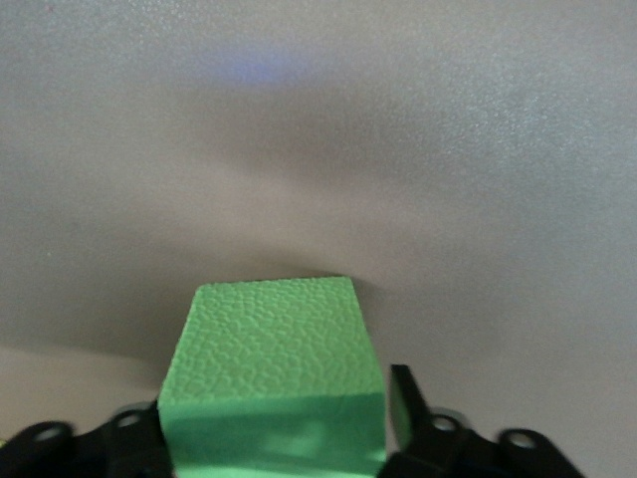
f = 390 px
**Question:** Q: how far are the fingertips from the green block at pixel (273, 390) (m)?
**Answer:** Approximately 0.070 m.

